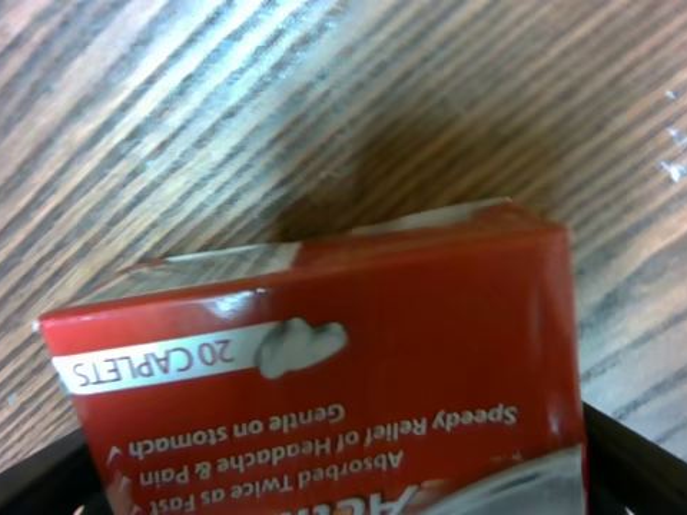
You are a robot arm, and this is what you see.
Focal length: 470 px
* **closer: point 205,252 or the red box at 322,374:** The red box at 322,374.
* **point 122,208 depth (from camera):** 87 millimeters.
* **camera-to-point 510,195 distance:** 84 millimeters.
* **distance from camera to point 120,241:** 88 millimeters.
